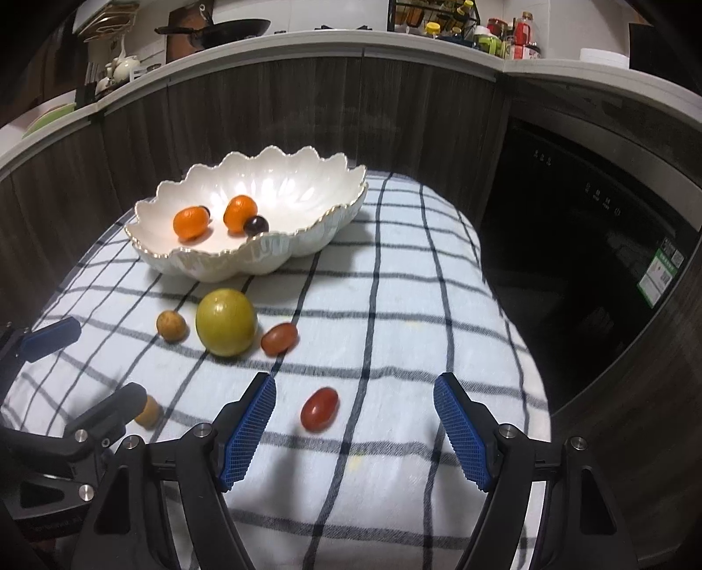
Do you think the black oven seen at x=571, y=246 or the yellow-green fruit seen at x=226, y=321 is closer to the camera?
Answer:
the yellow-green fruit
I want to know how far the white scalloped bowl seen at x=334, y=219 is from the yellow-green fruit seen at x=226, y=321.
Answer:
roughly 0.117 m
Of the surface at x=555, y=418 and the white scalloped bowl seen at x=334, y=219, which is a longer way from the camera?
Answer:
the surface at x=555, y=418
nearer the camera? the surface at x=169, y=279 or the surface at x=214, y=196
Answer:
the surface at x=169, y=279
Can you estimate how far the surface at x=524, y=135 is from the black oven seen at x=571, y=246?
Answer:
roughly 0.306 m
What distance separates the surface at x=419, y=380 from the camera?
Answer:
roughly 0.173 m
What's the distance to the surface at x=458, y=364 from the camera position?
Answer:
roughly 0.181 m
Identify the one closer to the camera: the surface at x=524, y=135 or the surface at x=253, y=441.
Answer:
the surface at x=253, y=441
